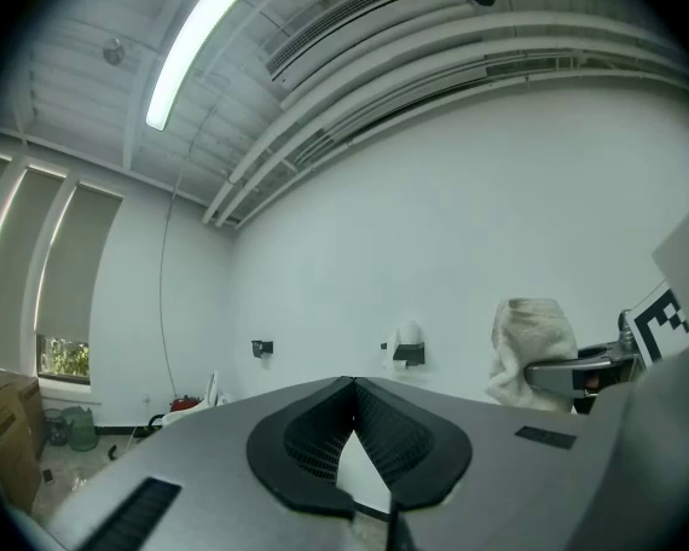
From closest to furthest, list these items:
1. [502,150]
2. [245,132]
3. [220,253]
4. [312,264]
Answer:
1. [502,150]
2. [312,264]
3. [245,132]
4. [220,253]

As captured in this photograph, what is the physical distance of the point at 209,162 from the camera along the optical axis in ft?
5.397

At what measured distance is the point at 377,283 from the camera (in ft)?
3.132

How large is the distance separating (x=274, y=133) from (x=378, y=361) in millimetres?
1714

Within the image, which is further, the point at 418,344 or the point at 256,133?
the point at 256,133

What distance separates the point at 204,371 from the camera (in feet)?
5.515

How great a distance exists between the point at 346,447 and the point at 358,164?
1.894 meters

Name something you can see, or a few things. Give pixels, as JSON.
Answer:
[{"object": "cloth", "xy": [532, 351]}]

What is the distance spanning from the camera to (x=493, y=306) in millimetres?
608

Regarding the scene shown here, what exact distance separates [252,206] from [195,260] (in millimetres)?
1057

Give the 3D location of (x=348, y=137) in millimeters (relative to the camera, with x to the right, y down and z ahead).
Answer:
(24, -1133, 1300)

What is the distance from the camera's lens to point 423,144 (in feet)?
3.209

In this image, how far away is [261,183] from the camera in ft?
6.788

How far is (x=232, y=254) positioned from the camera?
2.364m

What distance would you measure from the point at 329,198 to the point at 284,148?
0.587 metres

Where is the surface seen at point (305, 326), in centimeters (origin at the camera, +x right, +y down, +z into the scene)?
(-26.9, 34.9, 120.3)

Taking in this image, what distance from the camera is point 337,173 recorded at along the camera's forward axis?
139.1cm

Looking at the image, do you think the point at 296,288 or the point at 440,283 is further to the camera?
the point at 296,288
